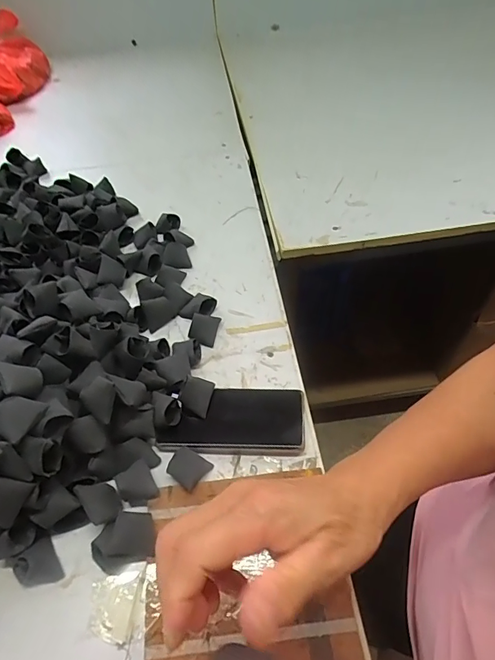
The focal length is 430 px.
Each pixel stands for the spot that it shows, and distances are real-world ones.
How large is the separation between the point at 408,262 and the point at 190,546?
0.764 metres

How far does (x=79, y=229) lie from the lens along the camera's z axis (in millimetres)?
658

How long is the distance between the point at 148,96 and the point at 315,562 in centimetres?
102.1

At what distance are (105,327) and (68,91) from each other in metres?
0.805

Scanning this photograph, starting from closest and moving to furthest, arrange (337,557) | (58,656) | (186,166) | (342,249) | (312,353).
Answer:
(337,557) < (58,656) < (342,249) < (186,166) < (312,353)

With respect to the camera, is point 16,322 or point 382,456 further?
point 16,322

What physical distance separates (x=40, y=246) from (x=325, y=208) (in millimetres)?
441

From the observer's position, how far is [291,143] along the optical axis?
736 millimetres

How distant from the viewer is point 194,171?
78.6cm

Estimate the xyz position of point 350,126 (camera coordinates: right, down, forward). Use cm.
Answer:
(19.3, -38.2, 80.7)

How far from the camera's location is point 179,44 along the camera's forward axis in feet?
3.484

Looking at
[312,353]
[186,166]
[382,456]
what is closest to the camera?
[382,456]

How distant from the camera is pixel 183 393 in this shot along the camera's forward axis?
0.478 m

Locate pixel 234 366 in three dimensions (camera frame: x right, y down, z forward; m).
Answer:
(-0.016, 0.046, 0.534)

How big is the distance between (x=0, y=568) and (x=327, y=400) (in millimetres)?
875

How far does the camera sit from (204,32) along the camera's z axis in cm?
103.9

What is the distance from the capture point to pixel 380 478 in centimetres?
24.5

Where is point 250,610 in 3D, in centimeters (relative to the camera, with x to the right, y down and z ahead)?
(0.1, 11.0, 16.8)

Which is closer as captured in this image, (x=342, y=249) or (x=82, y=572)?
(x=82, y=572)

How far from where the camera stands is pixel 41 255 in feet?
2.062

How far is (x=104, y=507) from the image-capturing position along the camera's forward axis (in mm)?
415

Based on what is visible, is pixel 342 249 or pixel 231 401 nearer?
pixel 231 401

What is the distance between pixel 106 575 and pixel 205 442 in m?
0.152
